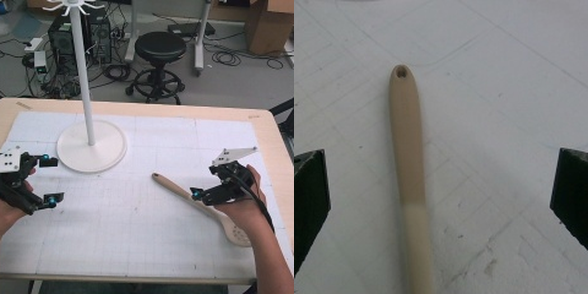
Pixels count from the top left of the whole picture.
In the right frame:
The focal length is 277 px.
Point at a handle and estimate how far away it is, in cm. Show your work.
Position in the image: (413, 167)
Edges: (398, 186), (424, 184)
Size in the image = √((424 - 398)² + (186 - 184)²) = 26 px
Physical size ≈ 1.6 cm
Distance = focal length × physical size / size in the image = 277 × 1.6 / 26 = 17.0 cm
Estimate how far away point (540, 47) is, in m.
0.242
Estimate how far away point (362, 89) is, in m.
0.221
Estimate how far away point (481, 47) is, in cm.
24.3
